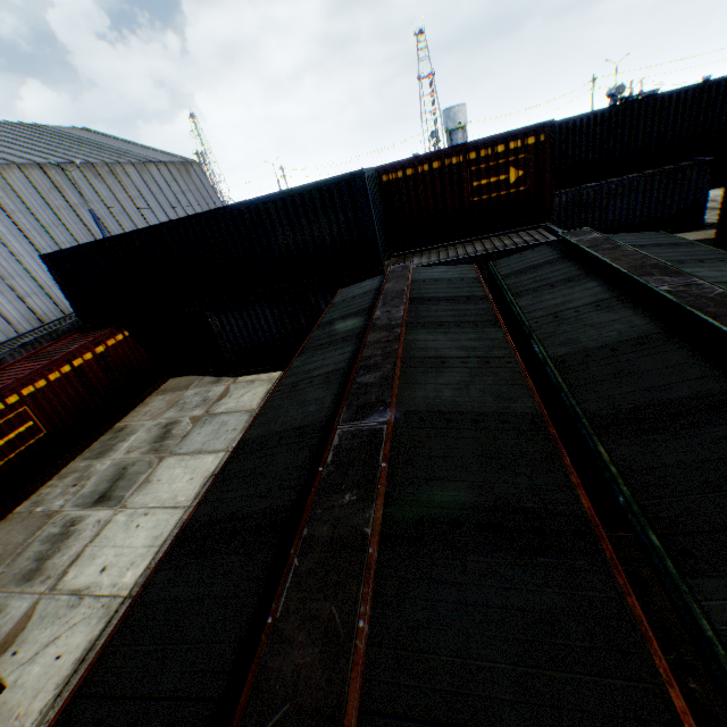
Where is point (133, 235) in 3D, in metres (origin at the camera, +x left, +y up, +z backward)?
(7.79, 4.33, -12.30)

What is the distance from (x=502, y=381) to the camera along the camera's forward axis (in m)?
3.94

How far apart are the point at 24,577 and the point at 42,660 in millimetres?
2598

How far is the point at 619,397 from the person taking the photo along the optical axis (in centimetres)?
328

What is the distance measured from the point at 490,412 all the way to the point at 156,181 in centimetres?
3977

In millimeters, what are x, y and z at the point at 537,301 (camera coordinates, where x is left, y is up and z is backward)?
(-2657, 943, -5539)

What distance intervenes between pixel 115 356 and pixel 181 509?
8.08m

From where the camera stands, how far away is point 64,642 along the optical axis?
20.7ft

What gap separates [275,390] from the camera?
16.6ft

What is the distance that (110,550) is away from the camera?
796 centimetres

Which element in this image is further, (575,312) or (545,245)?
(545,245)

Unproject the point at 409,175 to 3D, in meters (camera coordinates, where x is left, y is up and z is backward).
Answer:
(-1.58, 6.44, -12.45)

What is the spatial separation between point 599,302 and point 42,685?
10166 millimetres

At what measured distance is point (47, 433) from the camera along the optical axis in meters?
11.1

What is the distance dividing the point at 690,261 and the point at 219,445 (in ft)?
36.4

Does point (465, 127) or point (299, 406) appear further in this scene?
point (465, 127)

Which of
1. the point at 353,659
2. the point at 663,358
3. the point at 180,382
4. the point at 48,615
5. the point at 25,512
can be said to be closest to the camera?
the point at 353,659

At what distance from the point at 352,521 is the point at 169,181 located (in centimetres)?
4185

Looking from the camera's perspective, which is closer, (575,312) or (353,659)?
(353,659)

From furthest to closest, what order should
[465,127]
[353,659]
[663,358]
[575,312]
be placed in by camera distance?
[465,127] > [575,312] > [663,358] > [353,659]

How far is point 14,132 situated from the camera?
29859 mm

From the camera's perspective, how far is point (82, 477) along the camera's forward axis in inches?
424

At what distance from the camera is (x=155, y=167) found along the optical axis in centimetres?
3375
